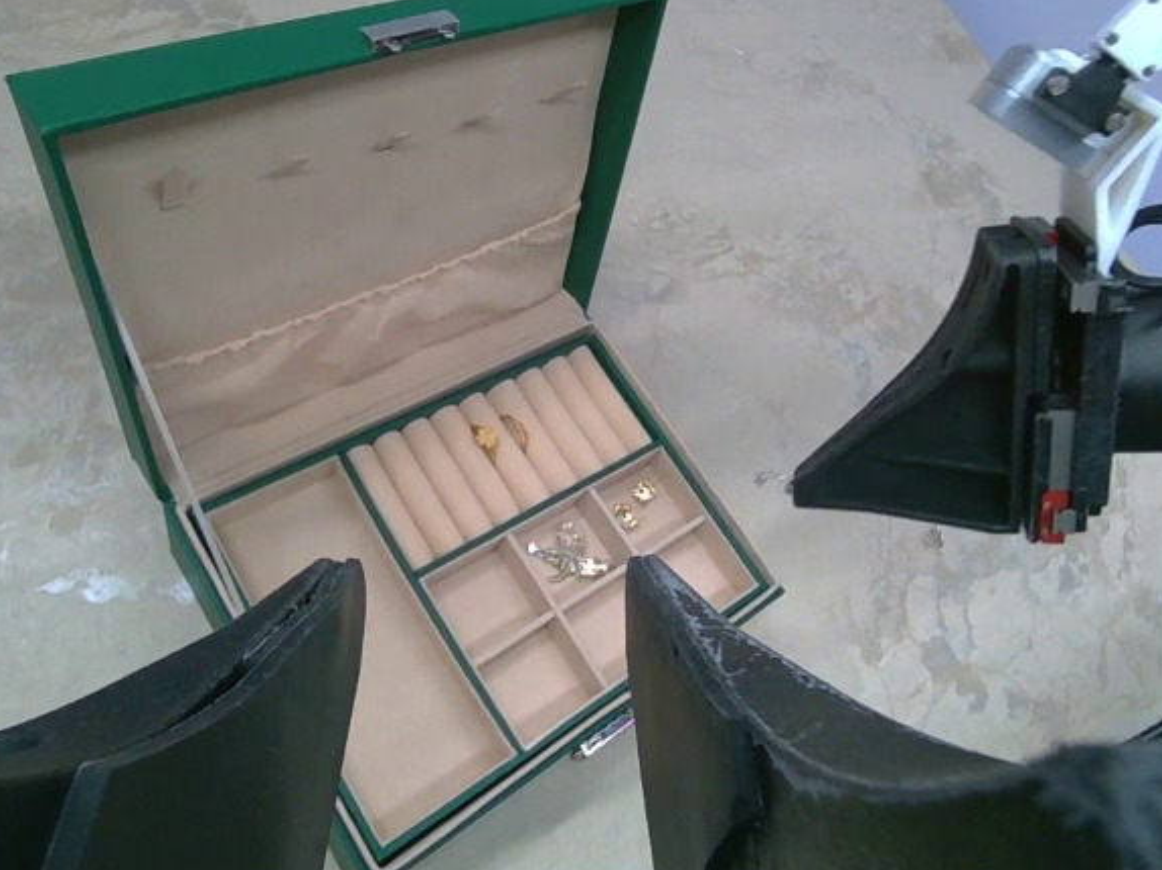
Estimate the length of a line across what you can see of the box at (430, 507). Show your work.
True size: about 28.7 cm
Edge pixels: (333, 14), (490, 808)
Size in the image = sqrt((490 - 333)^2 + (808 - 14)^2) = 809 px
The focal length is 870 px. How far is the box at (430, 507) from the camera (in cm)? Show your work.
Depth = focal length * true size / size in the image = 870 * 28.7 / 809 = 30.9 cm
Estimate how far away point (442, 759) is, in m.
0.353
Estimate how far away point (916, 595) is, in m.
0.512
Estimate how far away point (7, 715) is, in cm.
35.0
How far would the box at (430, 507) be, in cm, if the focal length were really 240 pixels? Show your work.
Depth = focal length * true size / size in the image = 240 * 28.7 / 809 = 8.5 cm
